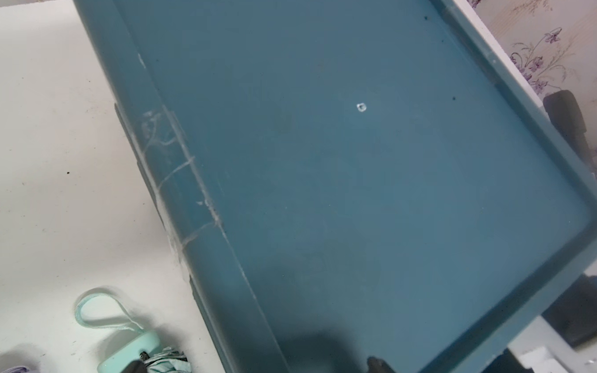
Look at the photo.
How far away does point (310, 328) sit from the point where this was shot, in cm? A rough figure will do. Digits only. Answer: 10
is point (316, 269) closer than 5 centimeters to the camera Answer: No.
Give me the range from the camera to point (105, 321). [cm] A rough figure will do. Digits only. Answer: 26
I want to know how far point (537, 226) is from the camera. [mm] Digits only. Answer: 149
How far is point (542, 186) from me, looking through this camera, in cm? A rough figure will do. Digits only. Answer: 16
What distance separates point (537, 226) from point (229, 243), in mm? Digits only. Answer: 140
